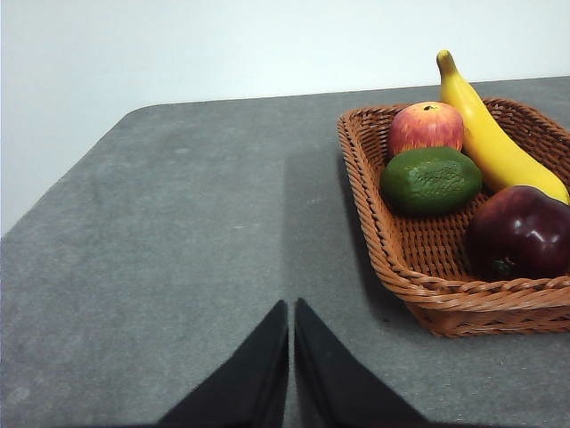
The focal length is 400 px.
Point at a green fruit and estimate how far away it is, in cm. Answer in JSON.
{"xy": [432, 181], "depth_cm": 31.6}
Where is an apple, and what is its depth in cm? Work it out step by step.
Position in the image: (427, 127)
Endpoints: (389, 130), (462, 124)
Span in pixels = sqrt((462 - 389)**2 + (130 - 124)**2) = 73 px
Actual span ~ 6.5 cm
Depth = focal length * actual span / span in pixels = 400 * 6.5 / 73 = 35.6 cm
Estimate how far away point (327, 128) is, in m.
0.568
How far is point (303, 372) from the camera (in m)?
0.101
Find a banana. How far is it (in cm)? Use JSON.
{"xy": [490, 134], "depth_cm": 37.1}
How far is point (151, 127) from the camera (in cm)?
62.3
